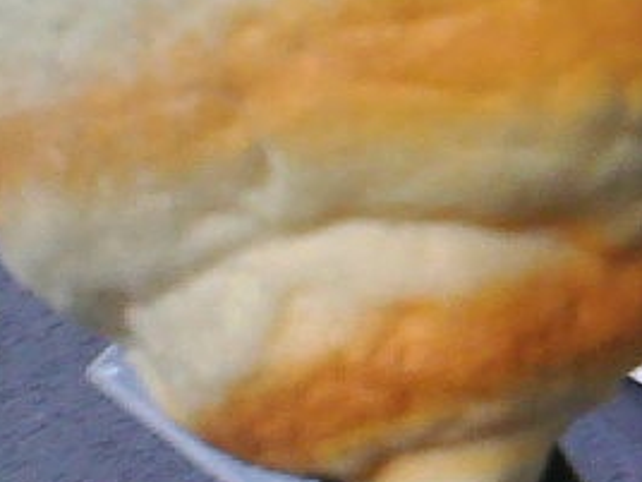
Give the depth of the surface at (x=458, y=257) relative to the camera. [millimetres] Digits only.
79
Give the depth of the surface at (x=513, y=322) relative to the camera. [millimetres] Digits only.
79
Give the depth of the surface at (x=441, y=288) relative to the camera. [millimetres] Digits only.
79
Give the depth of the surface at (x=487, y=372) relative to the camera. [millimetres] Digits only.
79
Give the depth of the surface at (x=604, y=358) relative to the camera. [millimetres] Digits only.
84
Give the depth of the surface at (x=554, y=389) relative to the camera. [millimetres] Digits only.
83
